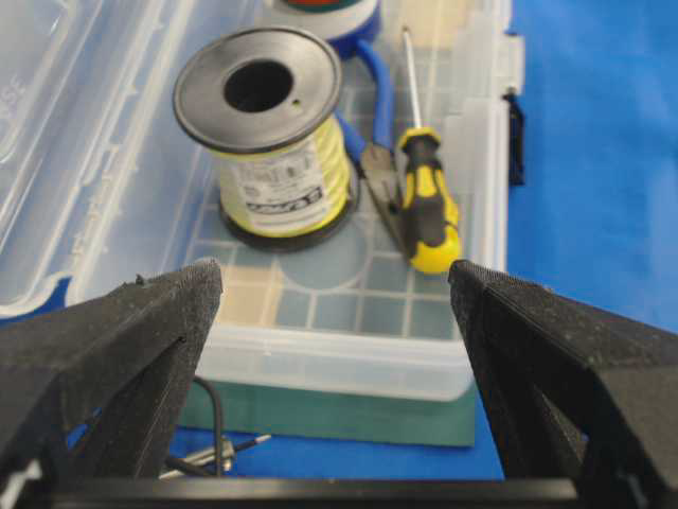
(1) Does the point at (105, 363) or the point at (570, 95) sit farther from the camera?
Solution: the point at (570, 95)
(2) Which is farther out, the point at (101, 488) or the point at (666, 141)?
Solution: the point at (666, 141)
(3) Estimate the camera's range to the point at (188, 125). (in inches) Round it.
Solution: about 13 inches
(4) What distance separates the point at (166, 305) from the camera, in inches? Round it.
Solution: about 5 inches
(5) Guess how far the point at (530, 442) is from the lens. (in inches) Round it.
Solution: about 5 inches
